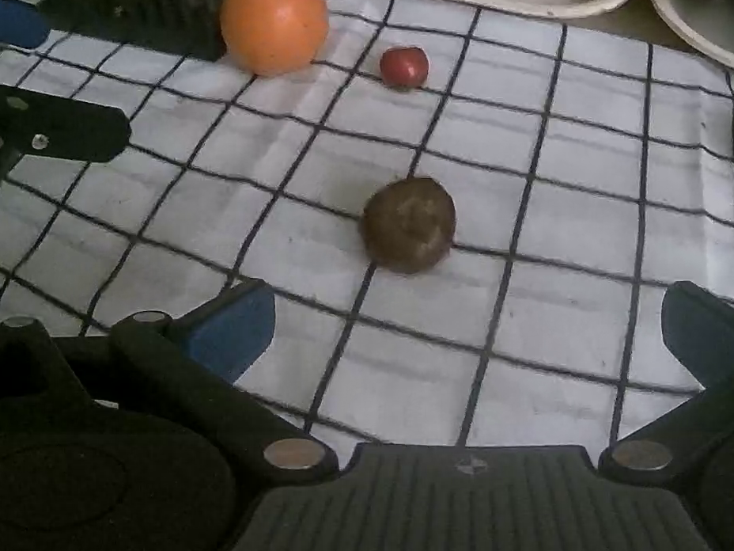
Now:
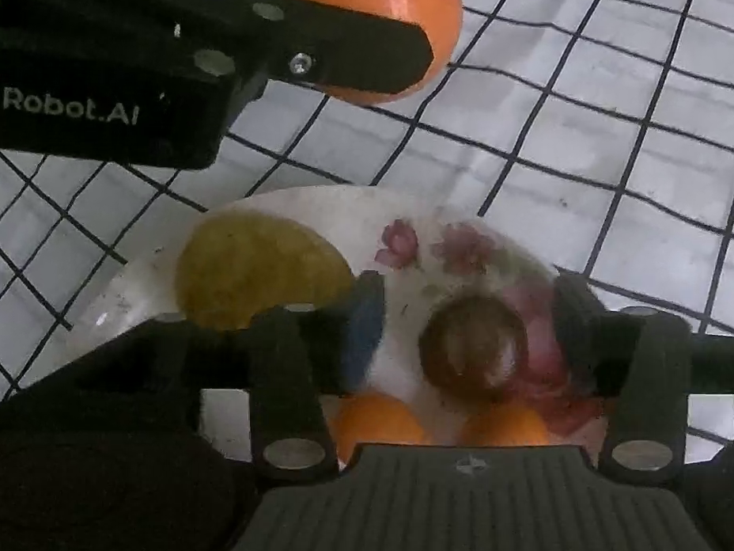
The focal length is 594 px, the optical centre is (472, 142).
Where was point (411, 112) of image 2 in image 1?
[84, 303]
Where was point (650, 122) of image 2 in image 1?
[357, 316]
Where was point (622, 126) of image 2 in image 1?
[321, 322]
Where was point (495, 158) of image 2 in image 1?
hidden
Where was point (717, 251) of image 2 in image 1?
hidden
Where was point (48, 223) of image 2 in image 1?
out of view
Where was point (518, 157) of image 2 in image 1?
hidden
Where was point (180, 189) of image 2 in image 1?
out of view
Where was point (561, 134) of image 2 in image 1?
hidden
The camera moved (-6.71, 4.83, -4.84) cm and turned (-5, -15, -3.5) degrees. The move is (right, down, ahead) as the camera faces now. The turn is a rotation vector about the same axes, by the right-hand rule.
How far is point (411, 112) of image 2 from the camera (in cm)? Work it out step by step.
In image 1: (84, 303)
Lens distortion: too large to triangulate
Depth by eye ≈ 26.2 cm
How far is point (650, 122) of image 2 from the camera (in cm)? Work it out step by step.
In image 1: (357, 316)
Lens distortion: too large to triangulate
Depth by eye ≈ 24.8 cm
